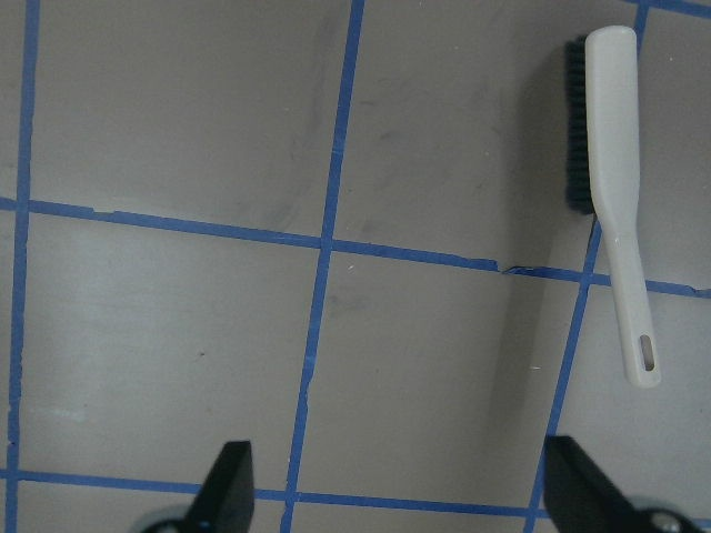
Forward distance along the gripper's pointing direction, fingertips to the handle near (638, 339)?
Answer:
0.231 meters forward.
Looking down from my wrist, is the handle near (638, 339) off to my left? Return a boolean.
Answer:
false
